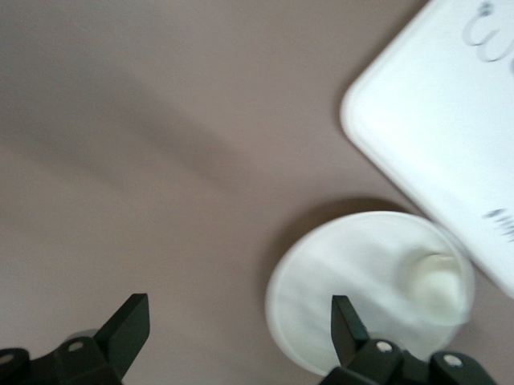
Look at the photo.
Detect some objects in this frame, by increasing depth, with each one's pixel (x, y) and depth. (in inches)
1. white rectangular box: [434, 111], 10.6 in
2. round white plastic lid: [407, 282], 12.4 in

